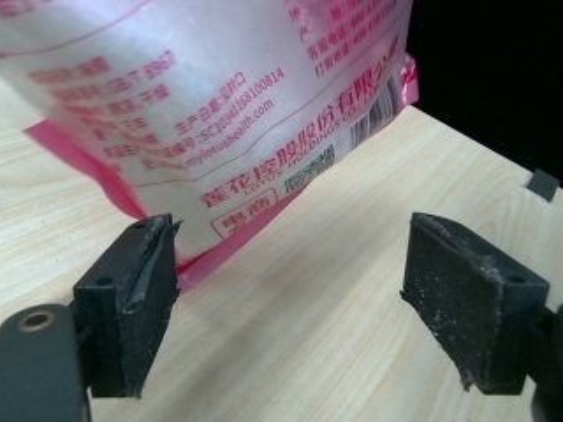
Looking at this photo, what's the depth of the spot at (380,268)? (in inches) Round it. 8 inches.
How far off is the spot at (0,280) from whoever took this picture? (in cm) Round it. 14 centimeters.
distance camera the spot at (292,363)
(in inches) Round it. 6 inches.
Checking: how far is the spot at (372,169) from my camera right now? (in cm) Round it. 28 centimeters.
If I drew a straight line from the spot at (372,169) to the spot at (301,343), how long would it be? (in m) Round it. 0.16 meters.
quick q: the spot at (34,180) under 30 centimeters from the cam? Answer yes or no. Yes.
